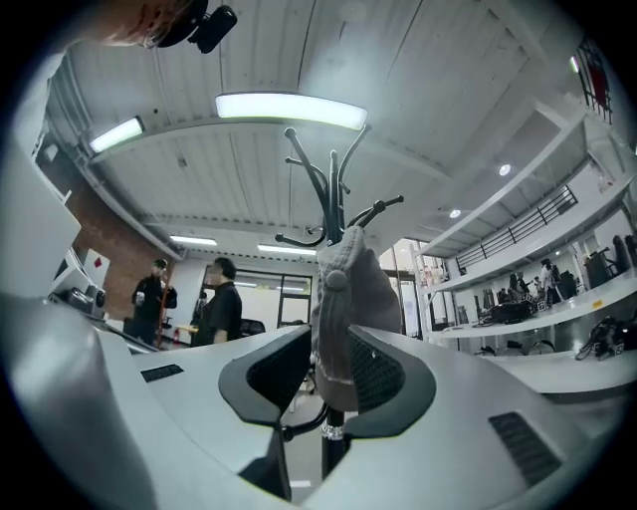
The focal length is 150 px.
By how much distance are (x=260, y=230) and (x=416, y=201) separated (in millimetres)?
2687

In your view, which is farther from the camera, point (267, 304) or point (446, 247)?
point (267, 304)

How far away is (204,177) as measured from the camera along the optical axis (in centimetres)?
165.0

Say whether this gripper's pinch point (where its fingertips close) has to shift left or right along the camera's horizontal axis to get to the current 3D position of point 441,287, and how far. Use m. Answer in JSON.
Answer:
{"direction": "right", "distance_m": 1.014}

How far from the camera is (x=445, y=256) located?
145.0 cm

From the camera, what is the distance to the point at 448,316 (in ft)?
11.147

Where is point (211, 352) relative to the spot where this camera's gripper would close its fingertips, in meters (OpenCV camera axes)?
(-0.051, -0.003, -0.047)

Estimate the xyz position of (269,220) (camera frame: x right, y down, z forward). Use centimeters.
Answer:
(-97.5, -61.1, 257.6)

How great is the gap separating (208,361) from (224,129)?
170.2cm

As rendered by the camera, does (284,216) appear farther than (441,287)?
Yes

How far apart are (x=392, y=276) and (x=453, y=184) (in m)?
3.356

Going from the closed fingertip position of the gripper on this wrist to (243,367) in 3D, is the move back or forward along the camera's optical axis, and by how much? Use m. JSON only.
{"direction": "back", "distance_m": 0.054}

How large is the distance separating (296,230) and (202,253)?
3250 millimetres

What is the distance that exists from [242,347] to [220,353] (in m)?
0.012

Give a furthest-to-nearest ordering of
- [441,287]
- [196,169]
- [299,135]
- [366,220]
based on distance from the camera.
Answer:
[196,169]
[299,135]
[441,287]
[366,220]

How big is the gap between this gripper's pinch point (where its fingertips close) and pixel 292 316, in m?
4.150

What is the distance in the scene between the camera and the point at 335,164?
1.462ft

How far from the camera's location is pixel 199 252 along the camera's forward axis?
3.747m

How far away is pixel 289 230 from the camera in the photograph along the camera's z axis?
2749 mm

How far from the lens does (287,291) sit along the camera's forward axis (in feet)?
13.268

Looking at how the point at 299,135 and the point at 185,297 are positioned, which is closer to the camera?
the point at 299,135

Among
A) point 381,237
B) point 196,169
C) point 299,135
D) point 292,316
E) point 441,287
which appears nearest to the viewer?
point 441,287

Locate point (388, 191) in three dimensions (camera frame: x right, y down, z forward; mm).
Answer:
(906, -877, 1914)

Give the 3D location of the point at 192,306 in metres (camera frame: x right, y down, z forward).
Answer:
(-3.584, 1.414, 3.233)

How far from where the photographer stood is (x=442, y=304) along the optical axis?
11.933ft

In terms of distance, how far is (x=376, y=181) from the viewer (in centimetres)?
177.8

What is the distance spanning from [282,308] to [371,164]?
378.1 cm
